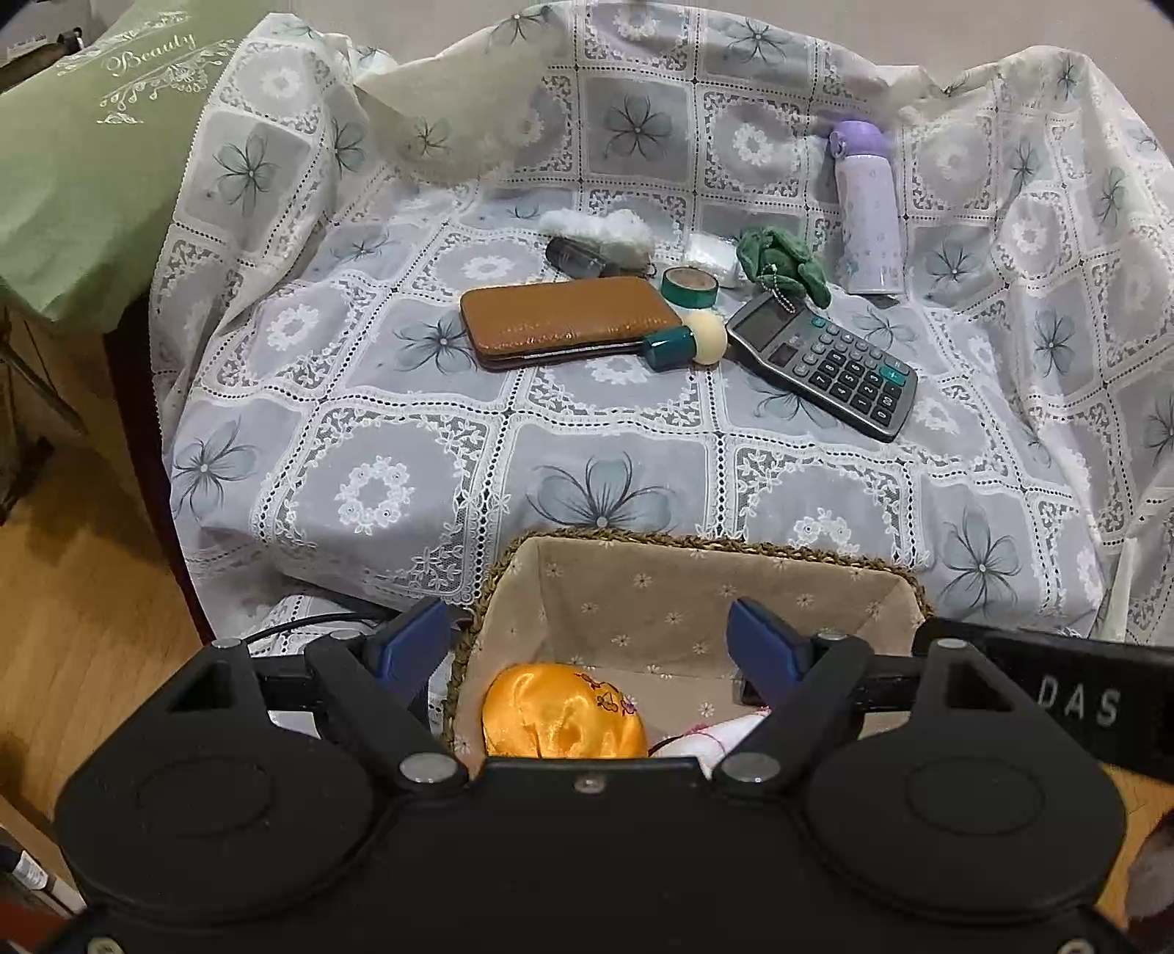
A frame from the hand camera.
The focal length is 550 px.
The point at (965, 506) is 0.0 centimetres above the table.
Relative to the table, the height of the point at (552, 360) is 0.0 centimetres.
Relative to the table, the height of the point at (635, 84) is 13.8 centimetres.
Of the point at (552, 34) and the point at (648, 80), the point at (648, 80) is lower.
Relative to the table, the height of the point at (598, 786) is 14.3 centimetres.
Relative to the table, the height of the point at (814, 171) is 7.9 centimetres.
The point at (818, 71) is 19.0 centimetres above the table.
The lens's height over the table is 20.8 centimetres.
